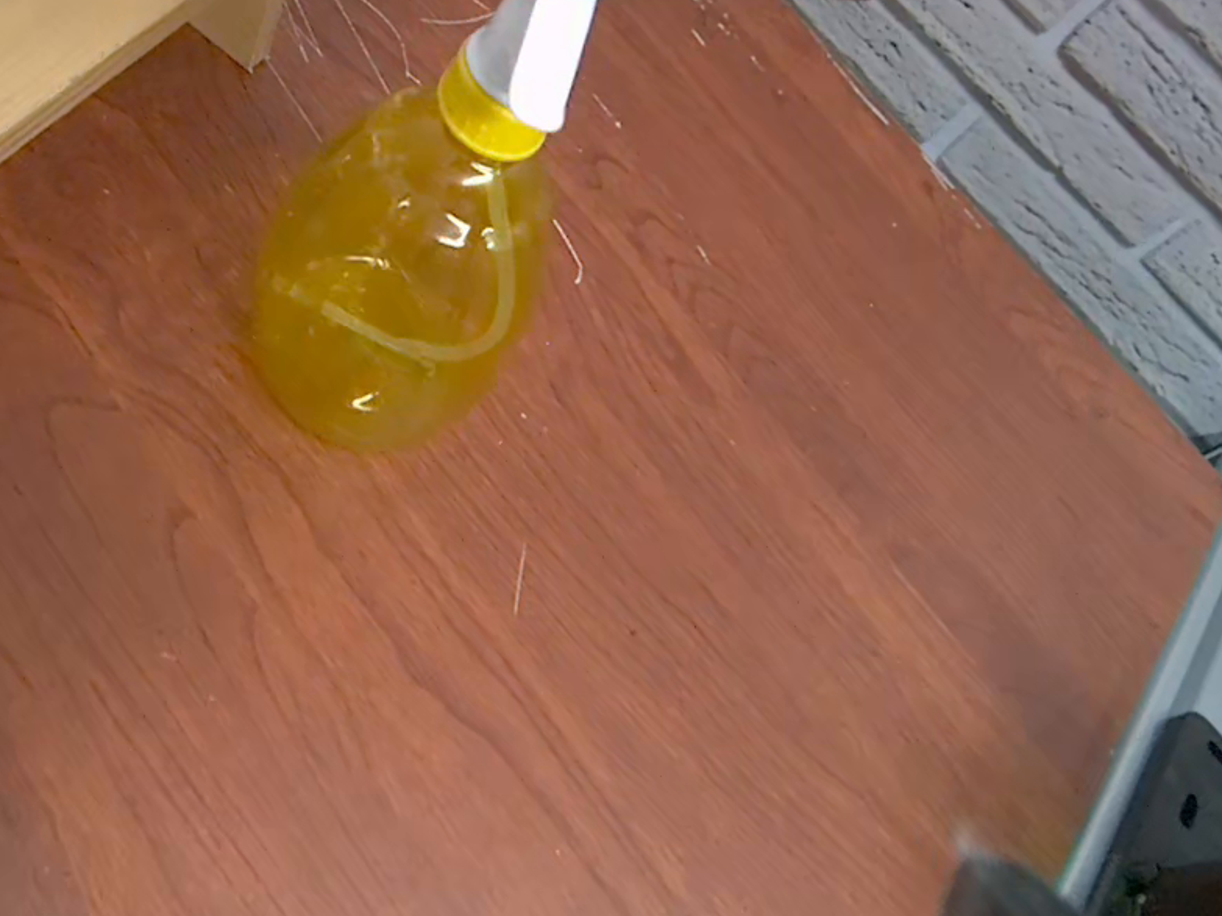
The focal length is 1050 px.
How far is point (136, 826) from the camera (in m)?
0.287
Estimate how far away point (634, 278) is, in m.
0.450
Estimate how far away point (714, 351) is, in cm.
44.8
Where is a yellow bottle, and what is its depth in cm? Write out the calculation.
Pixel: (408, 239)
Edge pixels: (307, 168), (551, 215)
Apparent size = √((551 - 307)² + (215 - 168)²) = 248 px
True size ≈ 7.4 cm
Distance from the camera = focal length × true size / apparent size = 1050 × 7.4 / 248 = 31.3 cm
